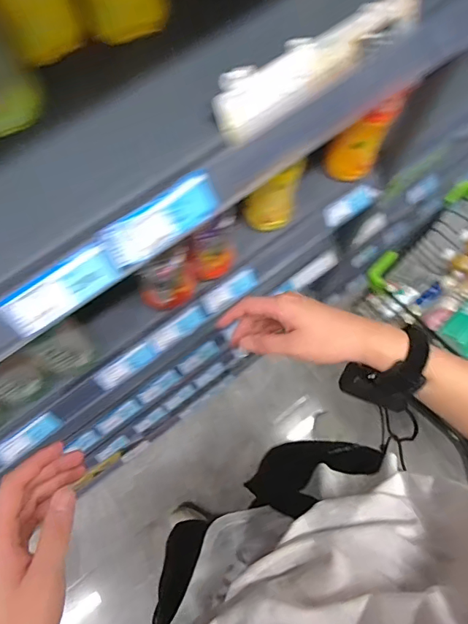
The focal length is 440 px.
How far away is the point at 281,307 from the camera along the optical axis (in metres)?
0.440

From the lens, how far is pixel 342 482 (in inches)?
20.37

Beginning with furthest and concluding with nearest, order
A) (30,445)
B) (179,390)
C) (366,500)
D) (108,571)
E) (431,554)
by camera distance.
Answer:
(108,571) > (179,390) > (30,445) > (366,500) > (431,554)

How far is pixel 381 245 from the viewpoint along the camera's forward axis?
1187 mm

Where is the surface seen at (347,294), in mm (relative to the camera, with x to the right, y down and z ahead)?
(395, -63, 1517)

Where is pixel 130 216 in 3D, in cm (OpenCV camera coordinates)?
(-7.7, -7.1, 32.1)

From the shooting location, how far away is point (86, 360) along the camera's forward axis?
520 millimetres

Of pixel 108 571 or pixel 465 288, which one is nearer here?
pixel 465 288

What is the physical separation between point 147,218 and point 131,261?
36 millimetres

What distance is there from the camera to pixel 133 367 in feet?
1.925

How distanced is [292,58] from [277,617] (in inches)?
16.92

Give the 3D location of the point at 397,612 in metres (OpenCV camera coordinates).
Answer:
(0.109, 0.200, 0.293)

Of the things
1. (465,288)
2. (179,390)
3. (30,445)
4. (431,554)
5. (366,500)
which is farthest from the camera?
(179,390)

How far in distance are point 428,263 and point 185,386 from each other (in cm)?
70.8

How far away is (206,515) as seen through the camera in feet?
4.560

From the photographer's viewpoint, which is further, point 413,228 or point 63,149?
point 413,228

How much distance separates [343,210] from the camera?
64.7 cm

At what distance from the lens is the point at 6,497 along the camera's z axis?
0.319 metres

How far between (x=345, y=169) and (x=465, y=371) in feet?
1.104

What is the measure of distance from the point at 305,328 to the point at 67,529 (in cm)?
26.5

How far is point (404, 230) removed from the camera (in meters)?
1.201

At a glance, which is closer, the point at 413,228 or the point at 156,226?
the point at 156,226

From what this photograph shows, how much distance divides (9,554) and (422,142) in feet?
2.308
